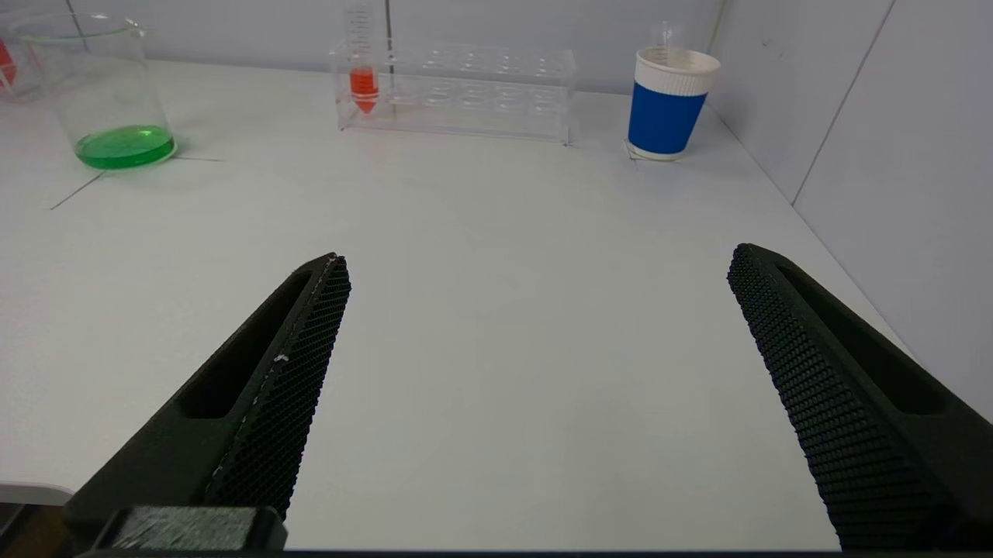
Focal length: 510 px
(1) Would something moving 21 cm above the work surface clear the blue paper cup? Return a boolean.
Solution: true
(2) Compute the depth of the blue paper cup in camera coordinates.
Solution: 45.1 cm
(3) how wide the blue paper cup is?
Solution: 6.2 cm
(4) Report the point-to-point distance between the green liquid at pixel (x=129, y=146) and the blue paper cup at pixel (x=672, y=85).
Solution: 47.0 cm
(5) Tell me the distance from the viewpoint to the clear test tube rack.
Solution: 63.3 cm
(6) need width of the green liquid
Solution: 3.3 cm
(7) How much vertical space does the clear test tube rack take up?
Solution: 3.3 cm
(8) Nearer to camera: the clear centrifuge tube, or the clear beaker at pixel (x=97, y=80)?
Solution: the clear beaker
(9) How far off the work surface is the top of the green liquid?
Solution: 2.9 cm
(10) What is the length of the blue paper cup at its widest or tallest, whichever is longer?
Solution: 10.6 cm
